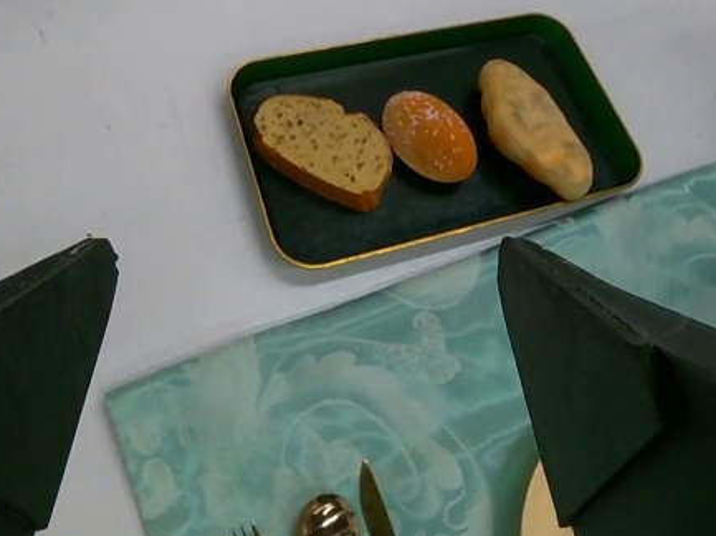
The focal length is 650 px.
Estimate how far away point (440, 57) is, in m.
0.568
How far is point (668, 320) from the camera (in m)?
0.092
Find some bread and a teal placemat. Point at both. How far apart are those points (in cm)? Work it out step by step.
Bread: at (529, 129), depth ≈ 49.1 cm
Teal placemat: at (397, 378), depth ≈ 43.5 cm
Offset in the image plane ≈ 20.2 cm
Depth offset = 49.1 − 43.5 = 5.6 cm
Distance = √(offset in the image plane² + depth offset²) = √(20.2² + 5.6²) = 21.0 cm
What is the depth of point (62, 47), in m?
0.521
